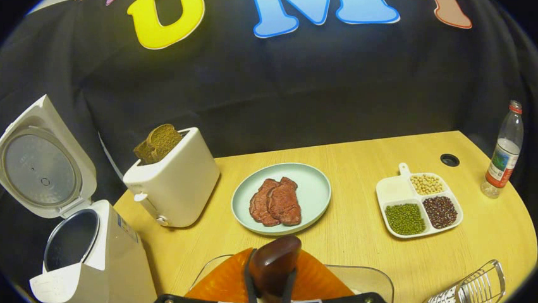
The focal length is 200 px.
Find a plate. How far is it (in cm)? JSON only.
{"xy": [311, 181], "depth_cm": 43.3}
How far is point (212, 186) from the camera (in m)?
0.509
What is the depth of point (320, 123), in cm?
49.3
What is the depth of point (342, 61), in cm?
37.6
